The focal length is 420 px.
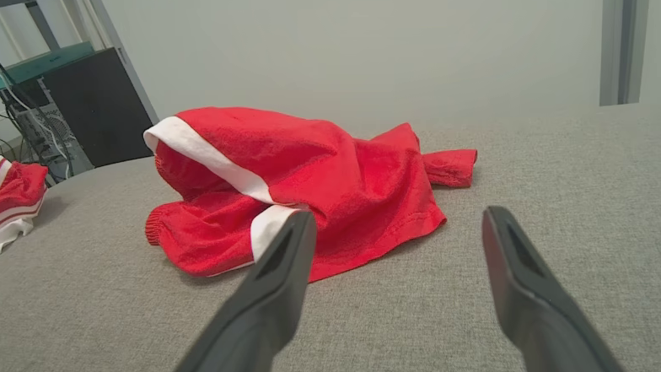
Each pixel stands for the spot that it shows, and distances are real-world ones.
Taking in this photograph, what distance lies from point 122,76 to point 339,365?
1.922 meters

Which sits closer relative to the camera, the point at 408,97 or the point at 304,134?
the point at 304,134

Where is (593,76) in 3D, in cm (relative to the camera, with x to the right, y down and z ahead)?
(45.2, -19.0, 66.1)

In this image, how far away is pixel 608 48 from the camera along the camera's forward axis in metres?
0.633

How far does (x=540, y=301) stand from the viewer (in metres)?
0.072

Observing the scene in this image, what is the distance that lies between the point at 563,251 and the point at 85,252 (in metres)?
0.414

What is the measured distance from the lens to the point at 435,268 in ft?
0.869

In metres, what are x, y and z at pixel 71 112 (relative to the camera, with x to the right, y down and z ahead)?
(-0.895, -0.256, 1.590)

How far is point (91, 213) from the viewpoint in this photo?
0.507m

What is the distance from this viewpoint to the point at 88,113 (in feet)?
5.447

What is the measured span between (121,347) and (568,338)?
308 mm

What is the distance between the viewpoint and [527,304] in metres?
0.074

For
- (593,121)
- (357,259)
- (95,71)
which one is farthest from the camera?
(95,71)

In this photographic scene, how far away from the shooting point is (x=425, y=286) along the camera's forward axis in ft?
0.839

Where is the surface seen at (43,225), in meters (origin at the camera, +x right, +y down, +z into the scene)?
(-0.322, 0.045, 0.520)

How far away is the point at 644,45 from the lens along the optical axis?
0.612 meters

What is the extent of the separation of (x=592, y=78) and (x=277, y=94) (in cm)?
60.4

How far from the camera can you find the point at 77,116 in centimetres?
161.5

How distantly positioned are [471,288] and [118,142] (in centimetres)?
181.6

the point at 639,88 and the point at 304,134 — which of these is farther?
the point at 639,88

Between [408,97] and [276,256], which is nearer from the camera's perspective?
[276,256]

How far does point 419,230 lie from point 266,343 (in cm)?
22.4

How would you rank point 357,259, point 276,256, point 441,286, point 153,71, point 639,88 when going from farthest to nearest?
point 153,71
point 639,88
point 357,259
point 441,286
point 276,256
